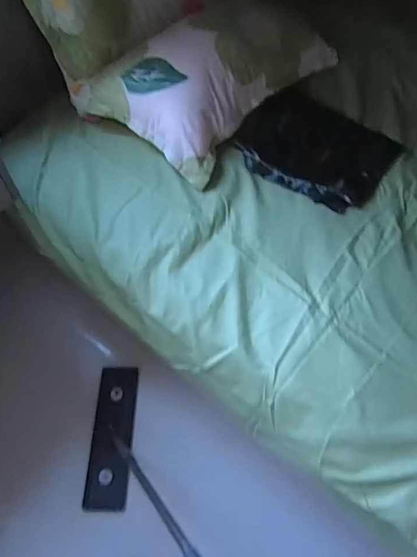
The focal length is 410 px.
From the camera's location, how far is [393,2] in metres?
1.232

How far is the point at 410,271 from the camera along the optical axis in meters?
0.919

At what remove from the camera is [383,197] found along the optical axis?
39.86 inches

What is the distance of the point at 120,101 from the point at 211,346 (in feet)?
2.079

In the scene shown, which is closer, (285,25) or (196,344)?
(196,344)

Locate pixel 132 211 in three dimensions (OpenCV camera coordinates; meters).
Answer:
(-0.183, -0.160, 0.975)

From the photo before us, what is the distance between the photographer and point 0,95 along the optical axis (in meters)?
1.008

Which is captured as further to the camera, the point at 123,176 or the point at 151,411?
the point at 151,411

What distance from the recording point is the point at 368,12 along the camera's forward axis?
1.262m

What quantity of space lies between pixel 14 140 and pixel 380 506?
3.873 feet

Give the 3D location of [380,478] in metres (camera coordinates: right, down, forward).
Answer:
(0.334, 0.388, 0.788)

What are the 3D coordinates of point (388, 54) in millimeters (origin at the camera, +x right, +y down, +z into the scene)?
(576, -718, 1297)

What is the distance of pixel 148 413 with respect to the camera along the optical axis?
1234mm

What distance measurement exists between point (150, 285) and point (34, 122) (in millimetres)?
555

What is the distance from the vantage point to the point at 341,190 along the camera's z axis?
1003 millimetres

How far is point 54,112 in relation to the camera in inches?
42.67

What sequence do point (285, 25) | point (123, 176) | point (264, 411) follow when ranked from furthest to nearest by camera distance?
1. point (285, 25)
2. point (123, 176)
3. point (264, 411)

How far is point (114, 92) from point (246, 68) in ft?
1.129

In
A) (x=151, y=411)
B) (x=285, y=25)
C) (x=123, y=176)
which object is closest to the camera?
(x=123, y=176)

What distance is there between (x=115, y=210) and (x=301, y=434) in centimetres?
65.4

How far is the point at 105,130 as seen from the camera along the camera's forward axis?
1.066 metres

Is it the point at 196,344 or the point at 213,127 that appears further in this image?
the point at 213,127

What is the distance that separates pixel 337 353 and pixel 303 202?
0.374m
